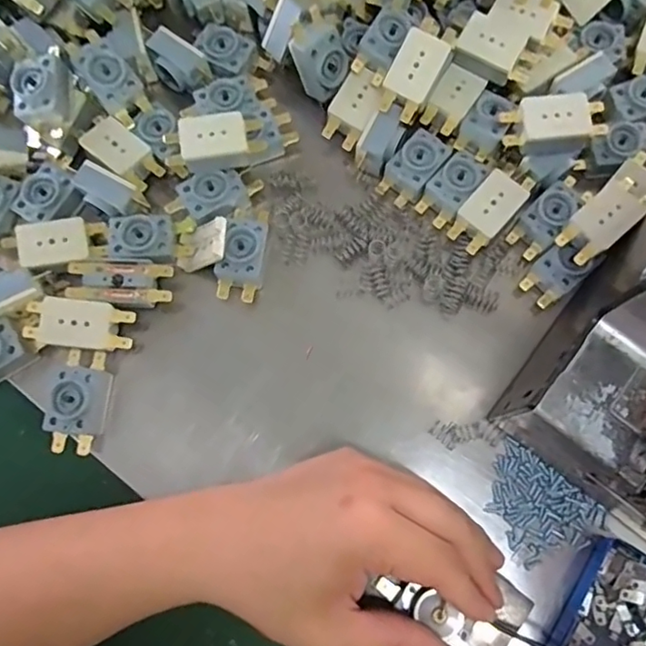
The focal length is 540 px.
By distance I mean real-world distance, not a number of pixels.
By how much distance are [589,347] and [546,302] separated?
8.3cm

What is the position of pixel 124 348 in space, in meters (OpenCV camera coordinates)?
(-0.116, 0.016, 0.325)

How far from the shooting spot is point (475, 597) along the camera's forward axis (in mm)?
242

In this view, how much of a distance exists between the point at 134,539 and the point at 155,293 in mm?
137

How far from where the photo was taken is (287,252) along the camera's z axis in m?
0.342

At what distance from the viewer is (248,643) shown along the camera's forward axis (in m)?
0.305

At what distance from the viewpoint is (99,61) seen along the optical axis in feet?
1.120

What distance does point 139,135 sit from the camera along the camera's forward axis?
0.352m

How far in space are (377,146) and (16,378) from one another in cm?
26.0

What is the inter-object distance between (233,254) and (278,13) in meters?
0.152

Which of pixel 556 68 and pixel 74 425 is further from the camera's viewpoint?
pixel 556 68

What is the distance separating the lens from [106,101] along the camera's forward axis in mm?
347

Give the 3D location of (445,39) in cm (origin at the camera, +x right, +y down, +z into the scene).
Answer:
(7.4, -16.9, 33.2)

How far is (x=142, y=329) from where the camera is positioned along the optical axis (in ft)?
1.125

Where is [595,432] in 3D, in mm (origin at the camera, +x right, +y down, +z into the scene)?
(120, 48, 232)

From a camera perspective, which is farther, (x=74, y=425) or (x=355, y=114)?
(x=355, y=114)

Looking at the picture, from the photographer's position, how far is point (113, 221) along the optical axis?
331mm

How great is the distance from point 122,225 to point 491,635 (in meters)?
0.300

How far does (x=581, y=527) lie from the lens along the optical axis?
29.4 cm

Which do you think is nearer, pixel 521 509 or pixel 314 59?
pixel 521 509

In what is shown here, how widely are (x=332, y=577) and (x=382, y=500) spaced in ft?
0.127
